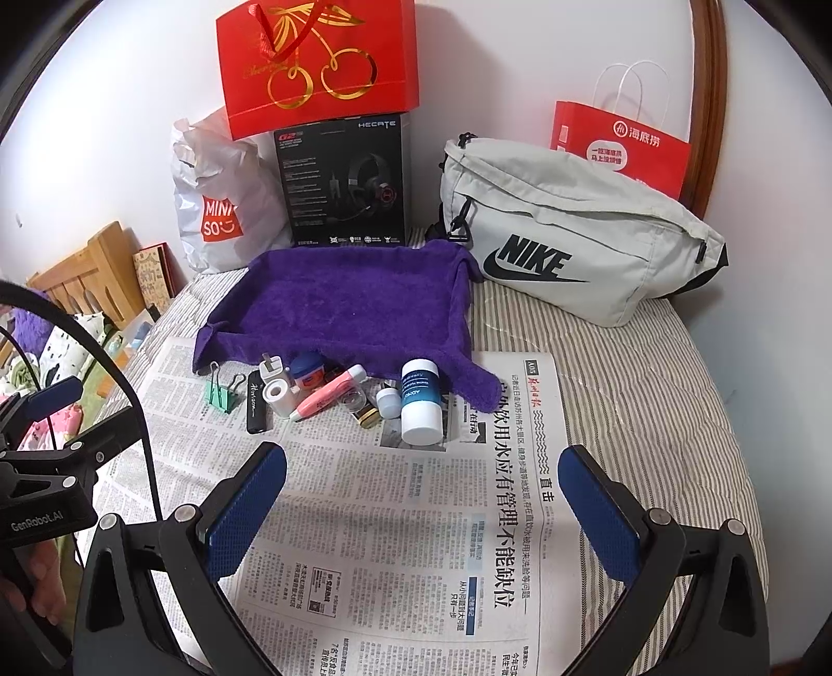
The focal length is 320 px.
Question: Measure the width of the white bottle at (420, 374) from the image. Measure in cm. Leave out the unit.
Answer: 3.4

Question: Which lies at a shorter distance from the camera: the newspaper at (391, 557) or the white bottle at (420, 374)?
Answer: newspaper

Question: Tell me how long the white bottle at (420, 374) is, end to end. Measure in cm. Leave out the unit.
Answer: 8.2

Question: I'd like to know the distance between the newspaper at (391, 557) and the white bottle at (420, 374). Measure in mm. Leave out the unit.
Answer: 163

